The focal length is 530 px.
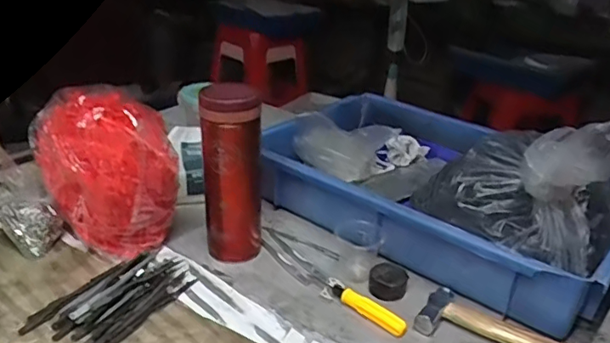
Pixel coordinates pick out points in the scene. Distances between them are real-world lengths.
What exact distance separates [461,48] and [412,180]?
4.975 ft

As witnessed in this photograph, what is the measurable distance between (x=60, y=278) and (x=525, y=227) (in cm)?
45.5

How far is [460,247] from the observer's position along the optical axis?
0.512m

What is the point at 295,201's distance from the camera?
0.655 m

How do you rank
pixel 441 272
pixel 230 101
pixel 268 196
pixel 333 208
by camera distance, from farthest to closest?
1. pixel 268 196
2. pixel 333 208
3. pixel 441 272
4. pixel 230 101

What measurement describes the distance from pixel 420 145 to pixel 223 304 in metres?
0.450

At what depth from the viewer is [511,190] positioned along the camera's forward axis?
0.503m

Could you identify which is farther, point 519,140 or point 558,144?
point 519,140

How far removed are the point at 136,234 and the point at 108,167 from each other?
0.317 feet

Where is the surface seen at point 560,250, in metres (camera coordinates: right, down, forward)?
(0.228, 0.070, 0.472)

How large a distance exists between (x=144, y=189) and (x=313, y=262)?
197 millimetres

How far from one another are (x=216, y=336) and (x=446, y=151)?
47.8 centimetres

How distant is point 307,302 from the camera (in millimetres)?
528

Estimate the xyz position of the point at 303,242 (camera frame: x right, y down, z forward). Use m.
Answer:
(-0.002, 0.084, 0.623)

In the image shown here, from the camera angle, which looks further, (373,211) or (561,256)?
(373,211)

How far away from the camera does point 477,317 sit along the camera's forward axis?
0.501 m

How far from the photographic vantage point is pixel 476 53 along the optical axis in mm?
2028

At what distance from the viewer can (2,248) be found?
0.569 m

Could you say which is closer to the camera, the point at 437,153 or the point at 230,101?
the point at 230,101

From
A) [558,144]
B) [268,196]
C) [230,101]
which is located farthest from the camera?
[268,196]

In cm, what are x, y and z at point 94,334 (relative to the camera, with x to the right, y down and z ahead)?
(-18.5, 14.4, 46.4)

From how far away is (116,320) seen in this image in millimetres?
478

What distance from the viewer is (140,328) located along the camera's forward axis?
0.479 meters
